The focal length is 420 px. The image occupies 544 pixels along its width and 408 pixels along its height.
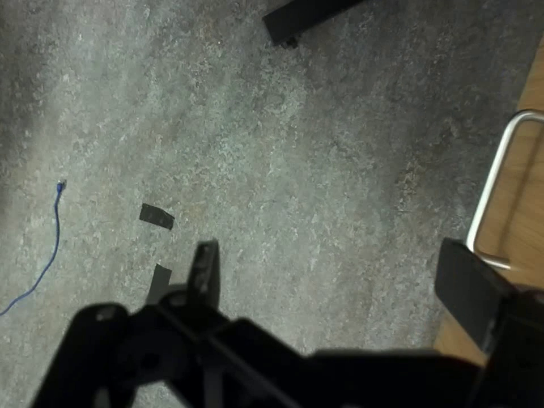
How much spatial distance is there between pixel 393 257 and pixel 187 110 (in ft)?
2.117

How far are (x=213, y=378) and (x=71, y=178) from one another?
3.879 ft

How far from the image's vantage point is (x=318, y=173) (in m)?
1.051

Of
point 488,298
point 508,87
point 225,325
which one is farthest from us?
point 508,87

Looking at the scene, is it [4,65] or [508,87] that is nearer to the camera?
[508,87]

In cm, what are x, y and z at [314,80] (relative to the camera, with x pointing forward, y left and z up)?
(101.9, -10.3, 30.0)

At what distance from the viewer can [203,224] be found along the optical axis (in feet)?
3.641

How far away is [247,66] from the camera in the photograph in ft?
3.389

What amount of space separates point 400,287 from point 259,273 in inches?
14.18

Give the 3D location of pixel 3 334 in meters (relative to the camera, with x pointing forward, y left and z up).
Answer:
(1.241, 0.833, -0.404)

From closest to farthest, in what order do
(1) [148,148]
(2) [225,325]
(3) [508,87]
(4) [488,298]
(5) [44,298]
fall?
(2) [225,325] < (4) [488,298] < (3) [508,87] < (1) [148,148] < (5) [44,298]

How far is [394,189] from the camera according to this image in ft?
3.399

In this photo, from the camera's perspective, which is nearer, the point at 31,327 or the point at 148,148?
the point at 148,148

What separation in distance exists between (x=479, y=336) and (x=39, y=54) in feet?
4.148

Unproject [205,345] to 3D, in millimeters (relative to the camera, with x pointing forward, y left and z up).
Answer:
(92, 15, -32)

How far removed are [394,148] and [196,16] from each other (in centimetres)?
58.5

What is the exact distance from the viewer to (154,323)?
0.111 metres

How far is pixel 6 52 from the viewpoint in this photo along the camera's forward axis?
110.2 centimetres

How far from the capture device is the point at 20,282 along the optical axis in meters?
1.207

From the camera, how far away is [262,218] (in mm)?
1086

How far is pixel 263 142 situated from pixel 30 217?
71.7 cm

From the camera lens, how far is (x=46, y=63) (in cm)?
109.4

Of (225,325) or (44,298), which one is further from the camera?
(44,298)
